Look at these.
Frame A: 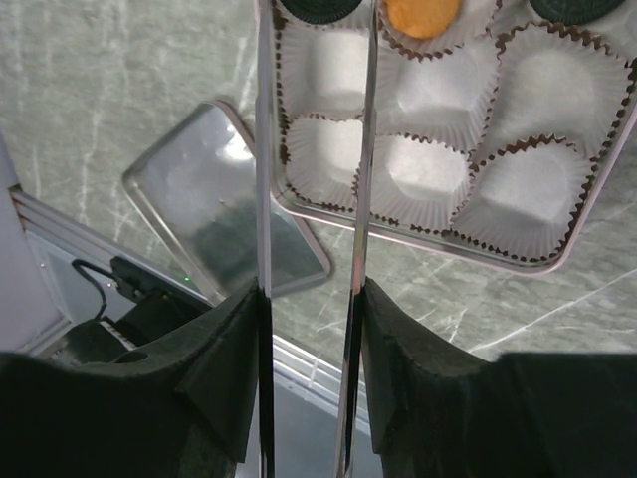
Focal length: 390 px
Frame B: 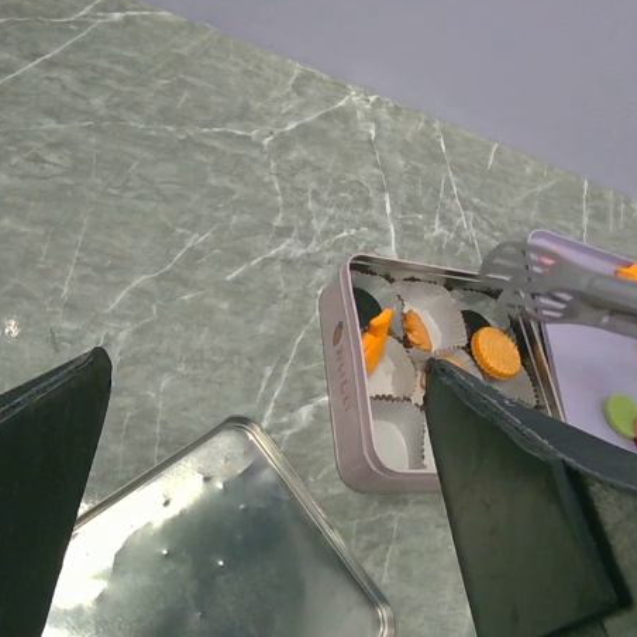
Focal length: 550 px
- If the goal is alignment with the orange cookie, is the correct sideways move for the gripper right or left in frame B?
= right
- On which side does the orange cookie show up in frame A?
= right
